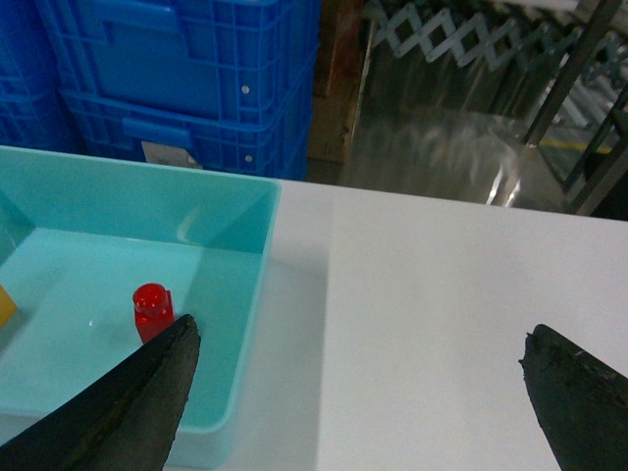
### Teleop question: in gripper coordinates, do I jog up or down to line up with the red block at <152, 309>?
down

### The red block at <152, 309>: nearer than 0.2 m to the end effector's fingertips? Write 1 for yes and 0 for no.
0

